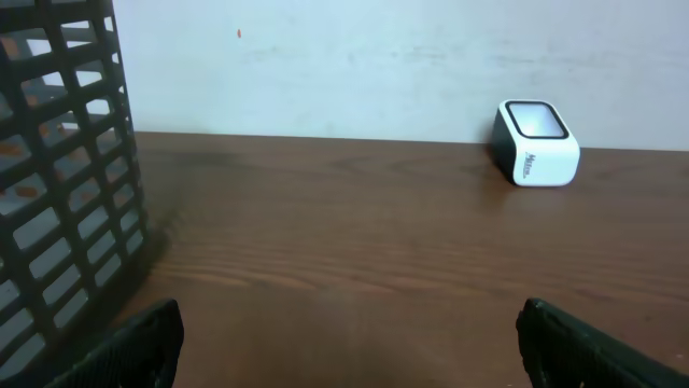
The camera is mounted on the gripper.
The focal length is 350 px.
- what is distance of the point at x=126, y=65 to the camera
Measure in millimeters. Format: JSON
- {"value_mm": 584}
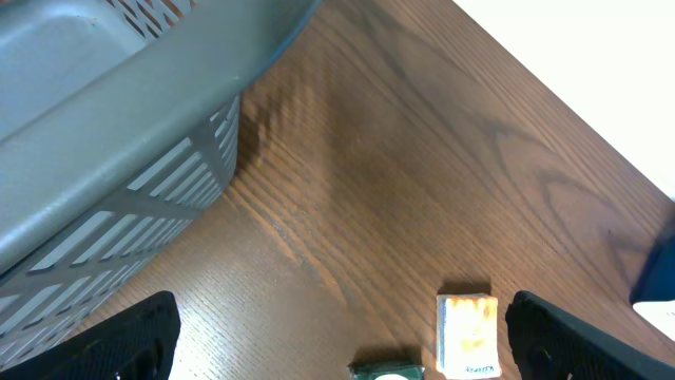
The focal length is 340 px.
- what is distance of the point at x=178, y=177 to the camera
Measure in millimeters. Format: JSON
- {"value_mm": 150}
